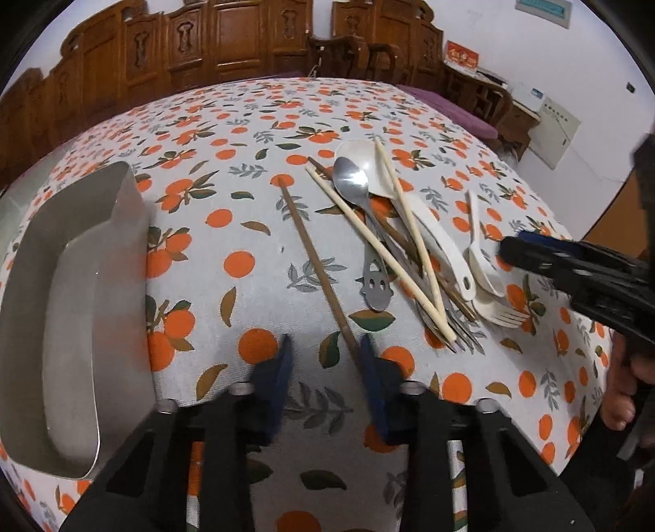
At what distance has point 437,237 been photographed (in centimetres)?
15.8

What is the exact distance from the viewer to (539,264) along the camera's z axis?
111mm

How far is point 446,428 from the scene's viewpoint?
0.189 feet

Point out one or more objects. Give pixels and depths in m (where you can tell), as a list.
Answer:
- brown chopstick [315,262]: 0.163 m
- metal tray [135,229]: 0.132 m
- metal spoon [352,180]: 0.189 m
- large white spoon [434,242]
- white fork [504,315]: 0.152 m

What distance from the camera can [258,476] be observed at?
8.9cm

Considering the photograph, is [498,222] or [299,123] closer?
[498,222]

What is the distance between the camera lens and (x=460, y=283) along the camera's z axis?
15.3 cm

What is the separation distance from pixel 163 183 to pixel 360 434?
10.28 inches

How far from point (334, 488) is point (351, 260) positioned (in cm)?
13.7

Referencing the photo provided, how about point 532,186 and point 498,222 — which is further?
point 532,186

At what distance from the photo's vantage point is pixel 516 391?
124 mm

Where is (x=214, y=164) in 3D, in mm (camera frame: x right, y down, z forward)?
(-114, -115, 218)

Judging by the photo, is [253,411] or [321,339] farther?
[321,339]

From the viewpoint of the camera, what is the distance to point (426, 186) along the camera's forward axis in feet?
0.769

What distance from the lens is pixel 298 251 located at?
0.546 feet

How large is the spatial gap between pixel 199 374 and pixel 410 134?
1.253 ft

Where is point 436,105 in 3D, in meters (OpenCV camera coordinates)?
(0.450, -0.714, 0.787)

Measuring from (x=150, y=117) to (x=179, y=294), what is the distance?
1.406ft
